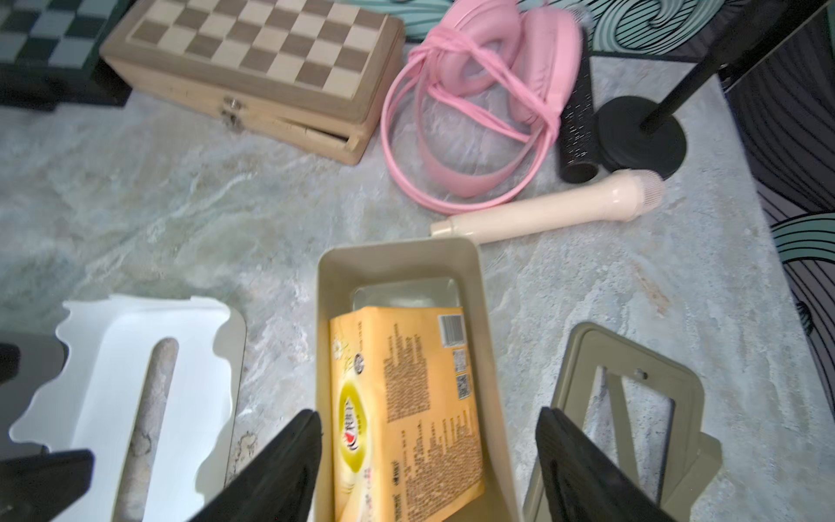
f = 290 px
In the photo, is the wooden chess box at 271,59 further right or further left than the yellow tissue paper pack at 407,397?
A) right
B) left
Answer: B) left
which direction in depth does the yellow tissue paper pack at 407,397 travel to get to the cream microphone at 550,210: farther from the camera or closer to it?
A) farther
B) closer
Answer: A) farther
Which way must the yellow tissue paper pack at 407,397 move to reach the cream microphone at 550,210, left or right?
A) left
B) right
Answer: B) right
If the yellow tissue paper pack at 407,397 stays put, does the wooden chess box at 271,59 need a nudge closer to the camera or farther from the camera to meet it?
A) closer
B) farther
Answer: A) closer
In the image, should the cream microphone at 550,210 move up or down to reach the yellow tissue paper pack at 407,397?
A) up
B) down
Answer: B) down
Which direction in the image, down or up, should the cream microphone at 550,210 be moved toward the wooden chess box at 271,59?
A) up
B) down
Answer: A) up
